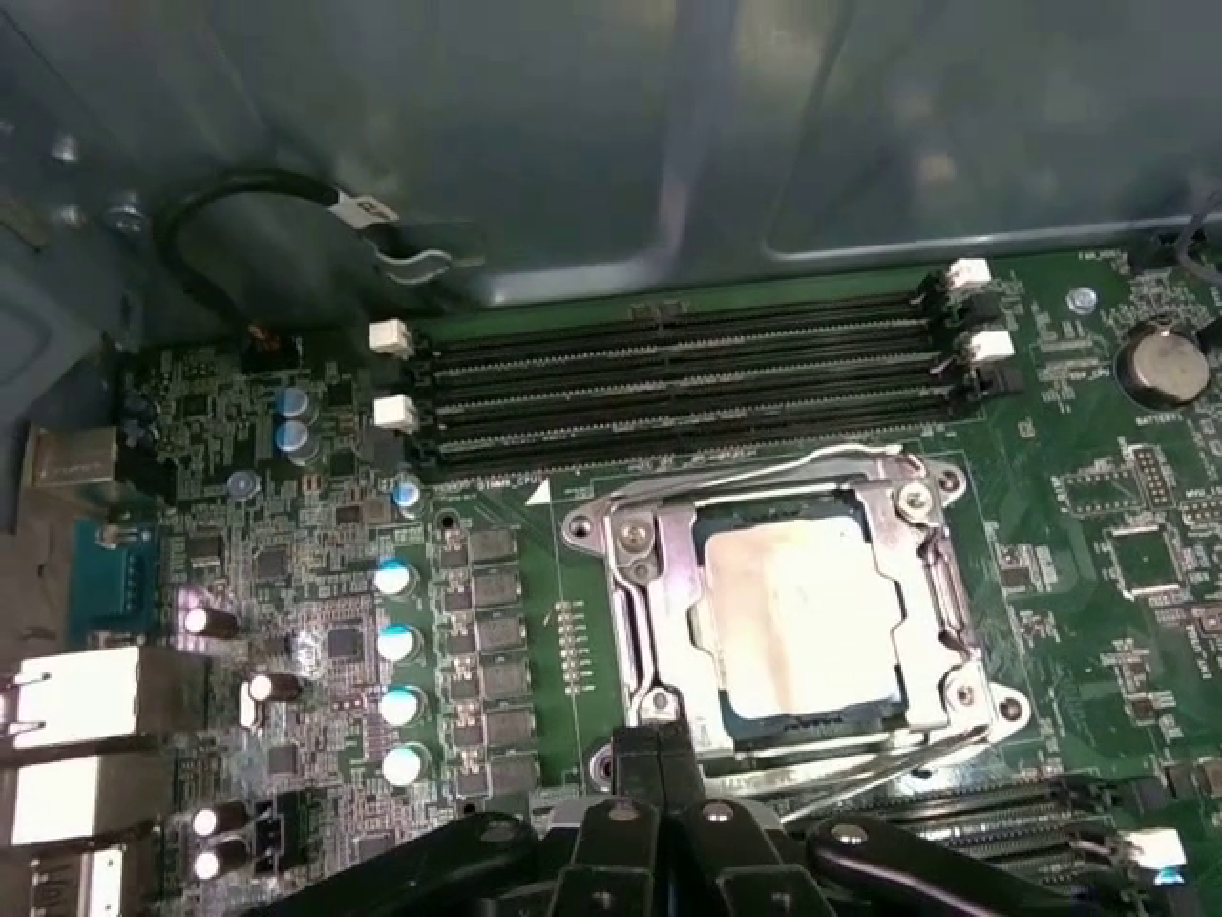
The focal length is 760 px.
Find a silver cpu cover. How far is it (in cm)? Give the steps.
Location: (787, 593)
Edge pixels: (620, 650), (962, 592)
Size in the image = sqrt((962 - 620)**2 + (650 - 592)**2) = 347 px
Physical size ~ 8.2 cm
Depth = focal length * physical size / size in the image = 760 * 8.2 / 347 = 18.0 cm
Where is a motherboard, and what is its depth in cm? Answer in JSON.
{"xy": [913, 533], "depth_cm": 18.3}
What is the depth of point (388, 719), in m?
0.164
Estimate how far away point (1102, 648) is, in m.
0.181
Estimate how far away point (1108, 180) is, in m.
0.188
